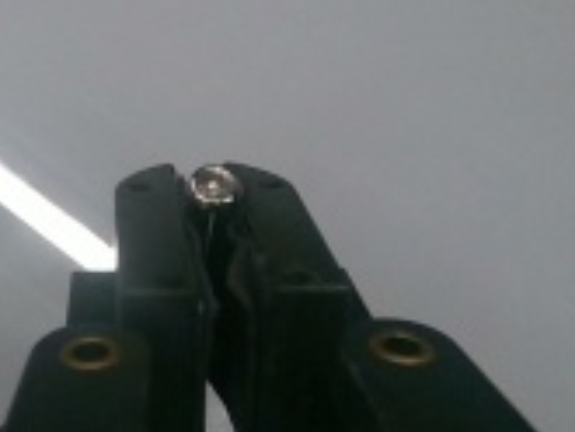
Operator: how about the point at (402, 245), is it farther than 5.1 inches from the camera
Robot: Yes.
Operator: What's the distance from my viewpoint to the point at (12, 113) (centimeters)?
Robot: That's 16.7 centimeters.
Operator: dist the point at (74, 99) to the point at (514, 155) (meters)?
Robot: About 0.104 meters apart.
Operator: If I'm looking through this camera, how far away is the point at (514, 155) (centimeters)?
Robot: 19.0 centimeters, roughly.
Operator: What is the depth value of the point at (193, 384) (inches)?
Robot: Roughly 3.0 inches from the viewpoint.
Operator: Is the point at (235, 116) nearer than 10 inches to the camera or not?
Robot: Yes.
